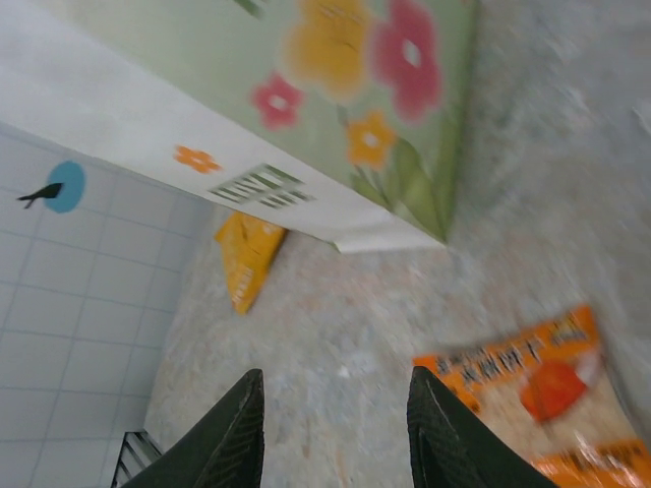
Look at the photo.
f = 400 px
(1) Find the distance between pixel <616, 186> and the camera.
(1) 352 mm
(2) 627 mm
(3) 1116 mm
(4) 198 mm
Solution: (4) 198 mm
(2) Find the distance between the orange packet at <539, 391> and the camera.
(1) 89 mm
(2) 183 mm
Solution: (2) 183 mm
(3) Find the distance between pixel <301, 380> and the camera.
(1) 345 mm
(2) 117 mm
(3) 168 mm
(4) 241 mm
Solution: (1) 345 mm
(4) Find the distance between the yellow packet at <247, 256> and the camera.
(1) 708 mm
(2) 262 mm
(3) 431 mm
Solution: (3) 431 mm
